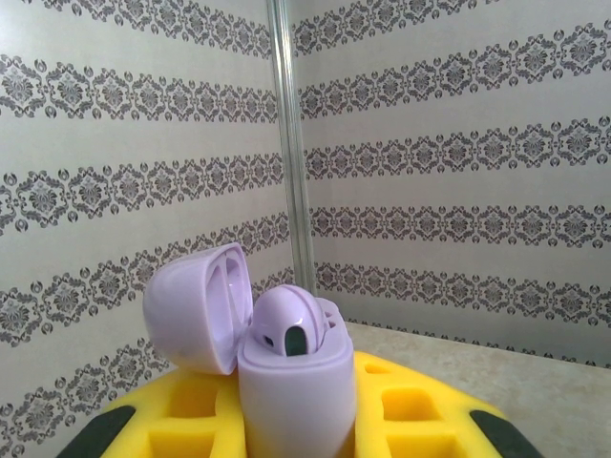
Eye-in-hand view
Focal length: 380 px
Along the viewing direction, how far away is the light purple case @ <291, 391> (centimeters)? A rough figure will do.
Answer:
Somewhere near 6 cm.
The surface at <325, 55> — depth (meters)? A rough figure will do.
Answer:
That's 0.78 m.
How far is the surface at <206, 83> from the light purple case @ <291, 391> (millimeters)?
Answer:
Around 707 mm.
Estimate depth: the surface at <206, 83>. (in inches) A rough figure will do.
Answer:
The surface at <206, 83> sits about 27 in away.
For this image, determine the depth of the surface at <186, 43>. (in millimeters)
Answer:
640 mm from the camera.
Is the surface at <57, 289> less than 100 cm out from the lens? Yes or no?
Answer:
Yes.
